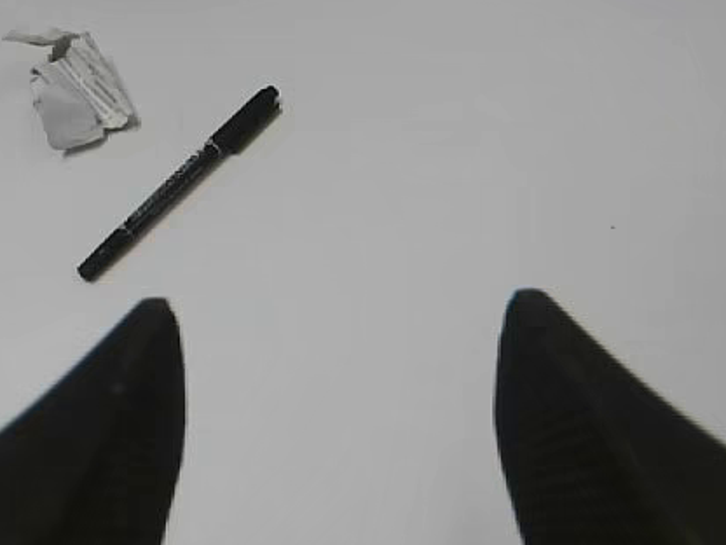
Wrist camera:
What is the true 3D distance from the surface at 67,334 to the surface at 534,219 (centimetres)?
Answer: 21.9 centimetres
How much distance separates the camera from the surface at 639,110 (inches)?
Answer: 17.7 inches
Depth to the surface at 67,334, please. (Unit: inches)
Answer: 14.7 inches
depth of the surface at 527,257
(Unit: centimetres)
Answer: 39.9 centimetres
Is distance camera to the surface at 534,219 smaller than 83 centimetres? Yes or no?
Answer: Yes
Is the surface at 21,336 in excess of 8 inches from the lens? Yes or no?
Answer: Yes
